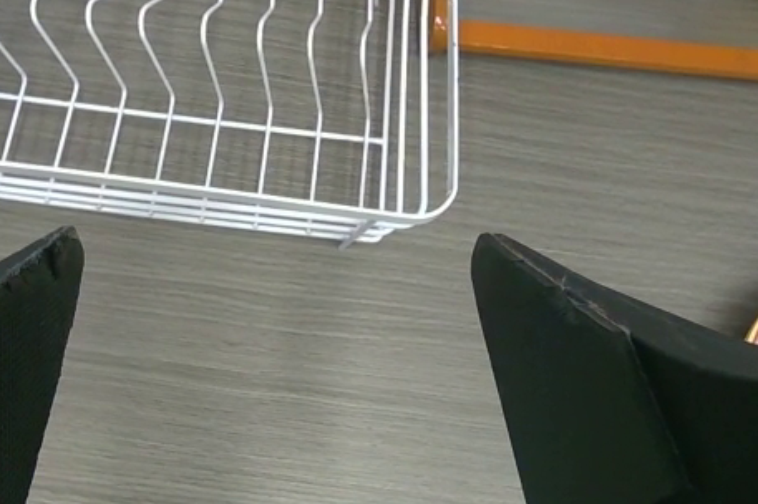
Prompt: How far away along the pointing direction is the dish rack at (264, 125) from the gripper fingertips?
Options: 110 millimeters | 206 millimeters
Response: 206 millimeters

Prompt: Relative to my fingertips, how far to the side is the dish rack at (264, 125)? A rough figure will do.
Response: Left 17 millimeters

